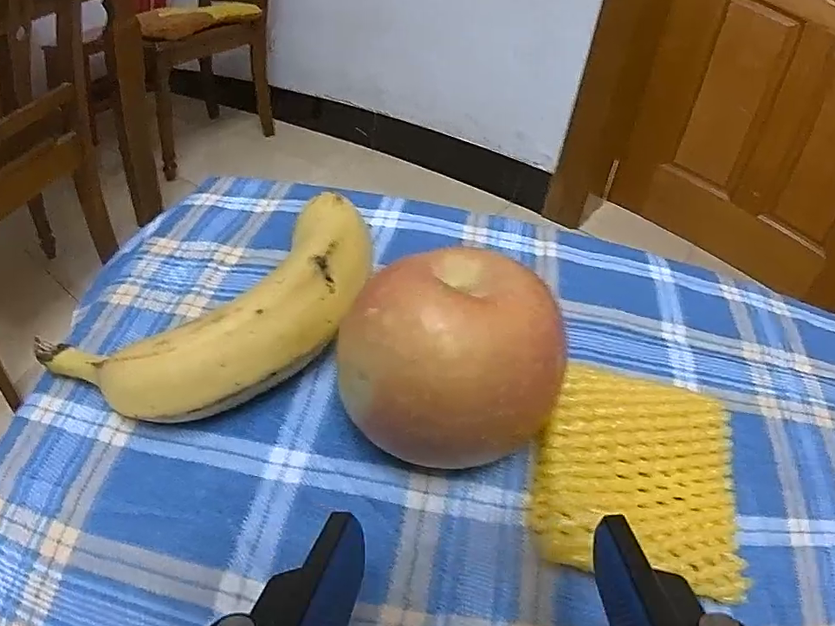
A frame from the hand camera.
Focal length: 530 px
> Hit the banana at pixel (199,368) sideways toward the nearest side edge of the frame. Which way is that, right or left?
left
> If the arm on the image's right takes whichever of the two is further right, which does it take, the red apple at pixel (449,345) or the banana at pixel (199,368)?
the red apple
